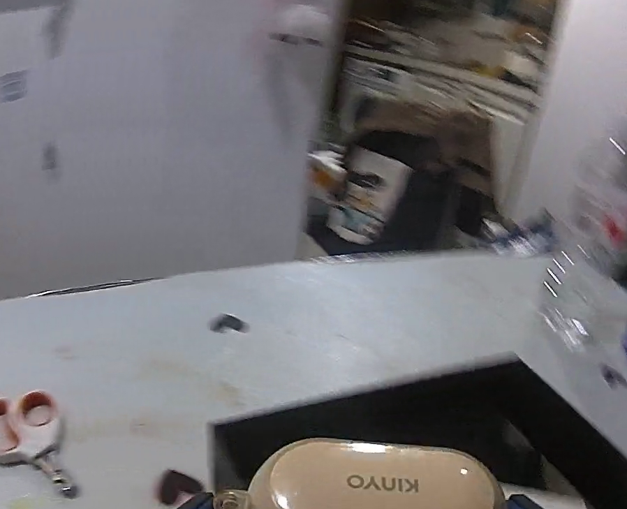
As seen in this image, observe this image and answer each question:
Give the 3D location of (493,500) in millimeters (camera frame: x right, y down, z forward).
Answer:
(46, 62, 117)

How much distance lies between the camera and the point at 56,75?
36.09 inches

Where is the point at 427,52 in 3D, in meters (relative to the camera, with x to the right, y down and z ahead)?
(0.614, -1.190, 2.814)

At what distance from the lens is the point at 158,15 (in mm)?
950

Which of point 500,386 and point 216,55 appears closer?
point 500,386

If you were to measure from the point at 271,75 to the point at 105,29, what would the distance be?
0.376m

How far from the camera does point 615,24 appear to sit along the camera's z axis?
4.993 feet

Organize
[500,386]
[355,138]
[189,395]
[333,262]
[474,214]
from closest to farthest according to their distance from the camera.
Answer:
[500,386] → [189,395] → [333,262] → [355,138] → [474,214]

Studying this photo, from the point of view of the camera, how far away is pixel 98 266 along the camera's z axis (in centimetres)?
111.5

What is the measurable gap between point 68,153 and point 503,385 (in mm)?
979

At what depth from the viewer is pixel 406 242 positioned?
4.411ft

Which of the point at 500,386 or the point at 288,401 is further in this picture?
the point at 288,401

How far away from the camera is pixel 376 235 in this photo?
130.2 centimetres

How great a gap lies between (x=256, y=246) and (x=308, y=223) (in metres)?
0.196

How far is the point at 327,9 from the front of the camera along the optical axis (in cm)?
107.9

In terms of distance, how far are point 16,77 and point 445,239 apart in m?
1.136

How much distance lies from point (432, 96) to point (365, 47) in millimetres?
747

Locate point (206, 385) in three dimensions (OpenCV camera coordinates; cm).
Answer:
(-7.6, 8.9, 35.3)

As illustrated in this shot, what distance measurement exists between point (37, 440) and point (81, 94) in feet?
2.842

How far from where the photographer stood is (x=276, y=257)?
1.322 meters

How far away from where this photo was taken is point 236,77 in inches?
42.54

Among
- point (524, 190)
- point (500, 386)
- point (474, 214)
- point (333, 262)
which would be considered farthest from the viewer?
point (524, 190)

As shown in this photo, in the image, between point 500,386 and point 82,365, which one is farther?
point 82,365
